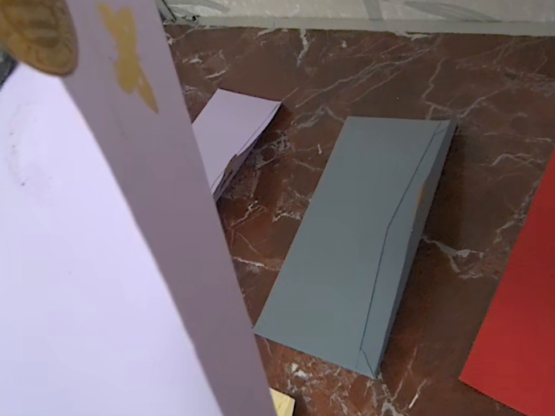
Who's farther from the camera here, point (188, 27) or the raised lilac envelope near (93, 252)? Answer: point (188, 27)
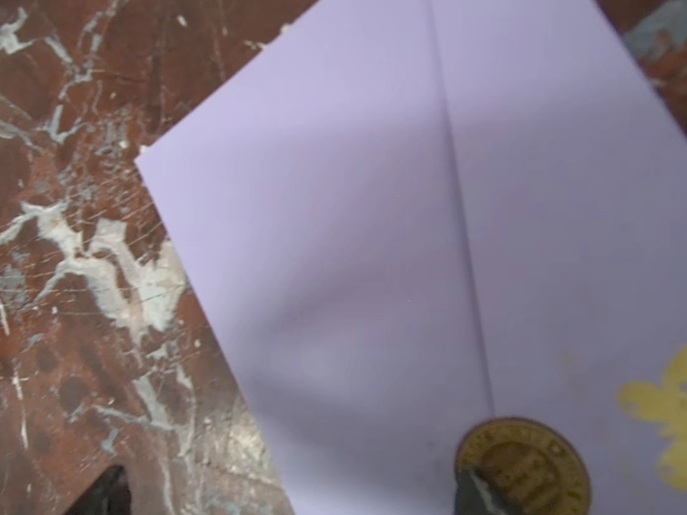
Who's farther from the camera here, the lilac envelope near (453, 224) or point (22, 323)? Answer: point (22, 323)
